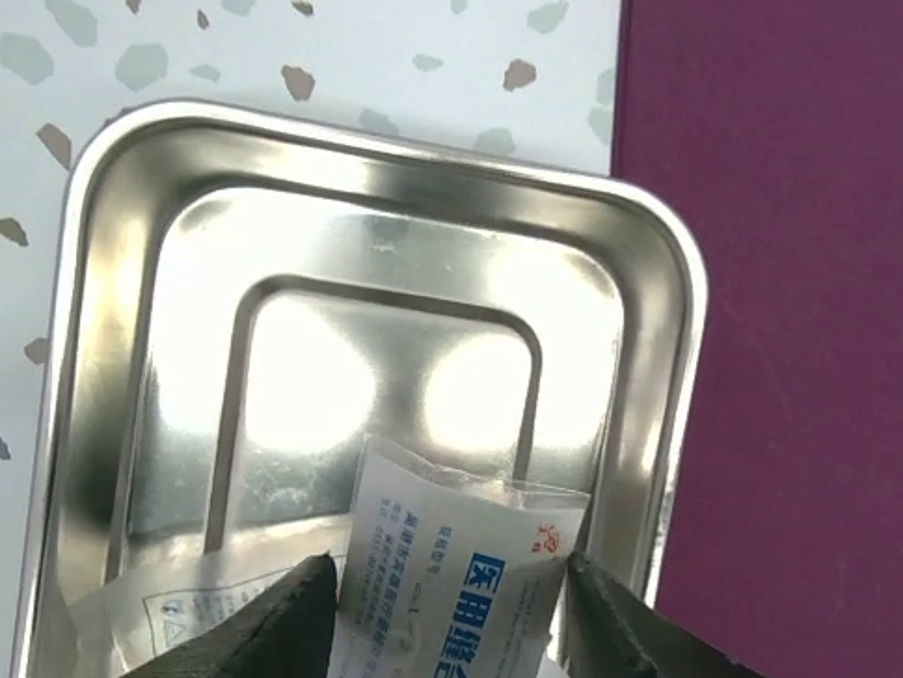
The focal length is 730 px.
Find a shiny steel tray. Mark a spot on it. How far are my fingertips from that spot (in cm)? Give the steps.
Where the fingertips would meet: pixel (452, 564), depth ≈ 14.8 cm
Shiny steel tray: pixel (283, 289), depth ≈ 21.8 cm
Forward = object depth - fingertip depth = 21.8 - 14.8 = 7.0 cm
Right of the fingertips ≈ -5.5 cm
Down from the fingertips ≈ -7.1 cm
Total distance = sqrt(forward^2 + right^2 + down^2) = sqrt(7.0^2 + (-5.5)^2 + (-7.1)^2) = 11.4 cm
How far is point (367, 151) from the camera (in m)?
0.177
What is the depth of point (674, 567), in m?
0.237
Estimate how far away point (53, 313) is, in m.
0.171
